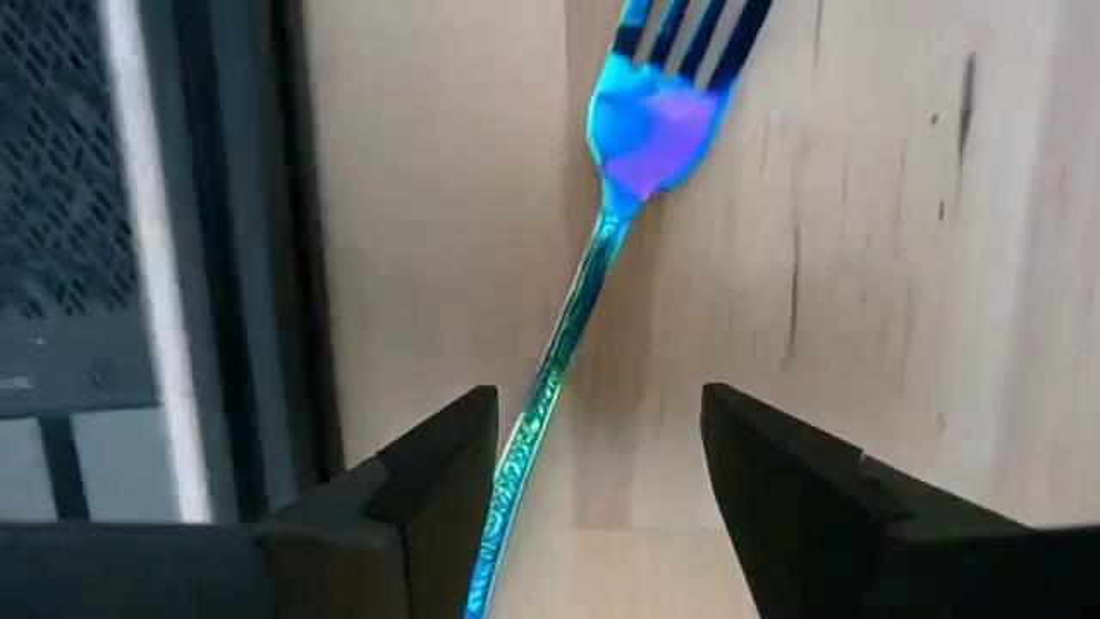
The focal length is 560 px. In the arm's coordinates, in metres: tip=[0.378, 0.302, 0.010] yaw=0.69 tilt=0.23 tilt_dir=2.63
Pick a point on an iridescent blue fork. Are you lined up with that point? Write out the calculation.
Iridescent blue fork: pixel (585, 294)
Spot straight below the gripper: (606, 401)
Error right in the picture ~ -0.004 m
Error up in the picture ~ 0.022 m
Picture right, in the arm's axes = (cos(yaw), sin(yaw)) = (cos(0.69), sin(0.69)) = (0.771, 0.637)
Picture up, in the arm's axes = (-sin(yaw), cos(yaw)) = (-0.637, 0.771)
Move = error right * picture right + error up * picture up = -0.004 * (0.771, 0.637) + 0.022 * (-0.637, 0.771) = (-0.017, 0.014) m
Goal = tip + move = (0.378, 0.302) + (-0.017, 0.014) = (0.361, 0.316) m
Distance to move = sqrt((-0.017)**2 + 0.014**2) = 0.022 m
Lined up (within 0.02 m)? 0.022 >= 0.02, so no
